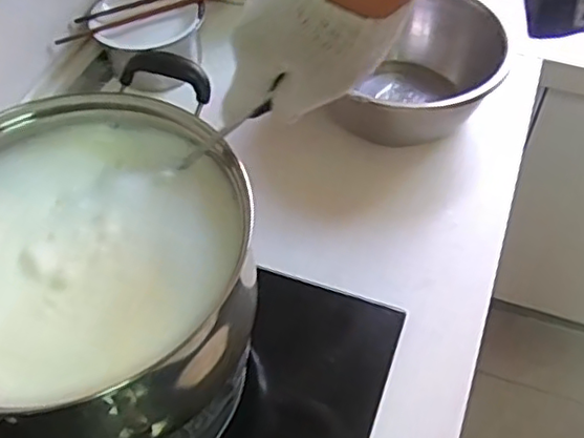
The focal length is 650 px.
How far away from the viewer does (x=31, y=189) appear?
53.4 centimetres

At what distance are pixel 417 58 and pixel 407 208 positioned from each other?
24.7 centimetres

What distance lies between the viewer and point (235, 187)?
1.656 ft

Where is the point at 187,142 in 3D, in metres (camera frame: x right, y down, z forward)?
(-0.088, -0.065, 0.548)

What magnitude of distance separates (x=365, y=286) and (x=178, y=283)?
0.885ft

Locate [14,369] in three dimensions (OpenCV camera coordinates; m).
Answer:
(-0.182, 0.098, 0.424)

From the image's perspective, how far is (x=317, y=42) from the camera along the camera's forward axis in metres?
0.352

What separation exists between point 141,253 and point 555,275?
42.89 inches

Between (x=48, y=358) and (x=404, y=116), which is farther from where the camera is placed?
(x=404, y=116)

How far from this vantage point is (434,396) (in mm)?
645

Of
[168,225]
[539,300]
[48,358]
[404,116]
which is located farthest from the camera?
[539,300]

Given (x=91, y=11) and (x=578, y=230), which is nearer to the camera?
(x=91, y=11)

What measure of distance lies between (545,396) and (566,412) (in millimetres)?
50

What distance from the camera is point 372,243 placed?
0.745 metres

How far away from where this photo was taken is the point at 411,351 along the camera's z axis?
26.15 inches

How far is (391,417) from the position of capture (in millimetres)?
635

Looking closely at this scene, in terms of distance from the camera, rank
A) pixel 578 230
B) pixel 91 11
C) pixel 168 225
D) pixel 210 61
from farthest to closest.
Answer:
pixel 578 230
pixel 210 61
pixel 91 11
pixel 168 225

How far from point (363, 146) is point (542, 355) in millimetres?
923

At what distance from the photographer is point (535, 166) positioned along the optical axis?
44.95 inches

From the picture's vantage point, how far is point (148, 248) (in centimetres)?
49.2

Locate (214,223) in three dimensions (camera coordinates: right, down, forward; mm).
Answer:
(-60, 3, 500)

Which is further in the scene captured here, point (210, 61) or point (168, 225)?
point (210, 61)

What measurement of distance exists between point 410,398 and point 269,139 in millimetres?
340
